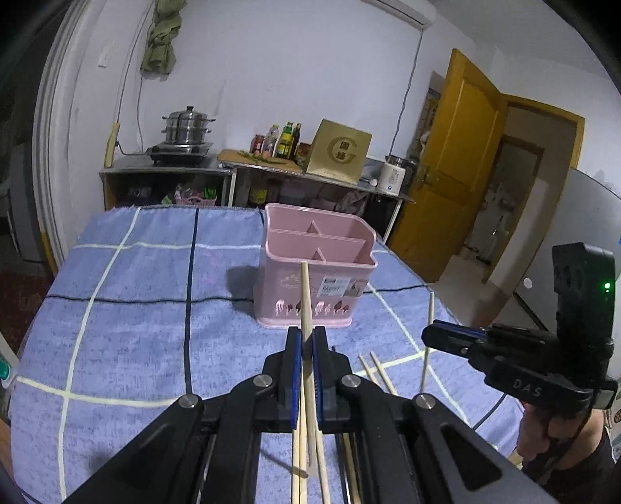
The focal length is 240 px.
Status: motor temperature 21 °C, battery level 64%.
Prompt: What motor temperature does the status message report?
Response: The motor temperature is reported as 21 °C.

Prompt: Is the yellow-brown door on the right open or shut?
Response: The door is open.

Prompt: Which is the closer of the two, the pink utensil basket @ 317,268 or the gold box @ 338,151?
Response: pink utensil basket

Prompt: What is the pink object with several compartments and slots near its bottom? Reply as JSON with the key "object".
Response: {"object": "utensil holder"}

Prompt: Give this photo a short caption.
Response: Robot gripper holding a wooden chopstick

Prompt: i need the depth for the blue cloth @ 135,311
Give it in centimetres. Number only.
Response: 26.1

